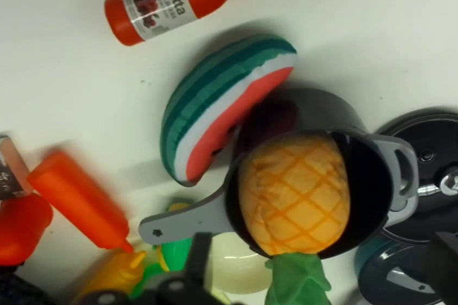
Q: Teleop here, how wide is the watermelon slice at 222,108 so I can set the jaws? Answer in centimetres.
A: 4.7 cm
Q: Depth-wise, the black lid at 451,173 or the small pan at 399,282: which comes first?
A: the black lid
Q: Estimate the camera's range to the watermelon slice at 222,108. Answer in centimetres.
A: 26.7 cm
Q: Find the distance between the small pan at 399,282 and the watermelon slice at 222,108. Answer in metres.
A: 0.263 m
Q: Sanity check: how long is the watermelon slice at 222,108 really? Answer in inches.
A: 4.7 in
